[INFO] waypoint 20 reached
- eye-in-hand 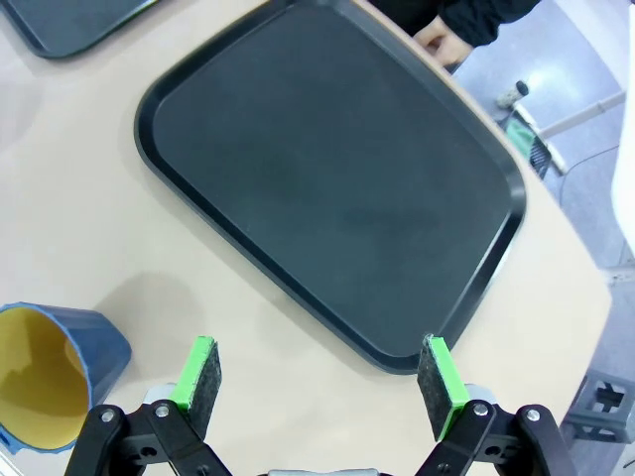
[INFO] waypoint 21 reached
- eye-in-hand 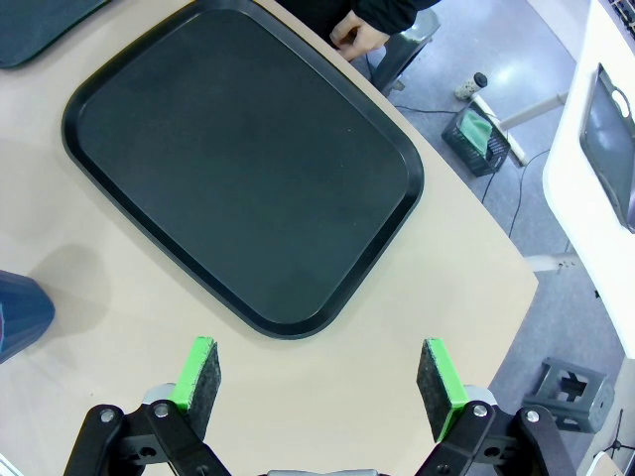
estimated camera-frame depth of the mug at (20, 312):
7.4 inches
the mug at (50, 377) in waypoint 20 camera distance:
7.3 inches
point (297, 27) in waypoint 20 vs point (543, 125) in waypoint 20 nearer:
Point (297, 27) in waypoint 20
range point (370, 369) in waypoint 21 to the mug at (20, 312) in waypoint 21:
13.0 inches
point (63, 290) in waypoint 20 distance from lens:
9.3 inches
